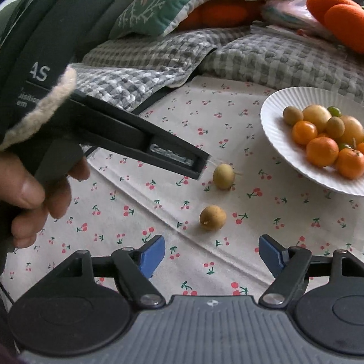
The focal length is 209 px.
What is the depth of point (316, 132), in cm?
22.6
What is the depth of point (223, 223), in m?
0.203
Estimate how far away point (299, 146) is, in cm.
23.8
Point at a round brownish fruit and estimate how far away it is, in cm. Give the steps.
Location: (212, 217)
Edge pixels: (204, 230), (220, 207)
Size in pixels = sqrt((220 - 204)^2 + (230 - 207)^2) = 28 px
True size ≈ 2.7 cm
Distance = focal length * true size / size in pixels = 209 * 2.7 / 28 = 20.2 cm
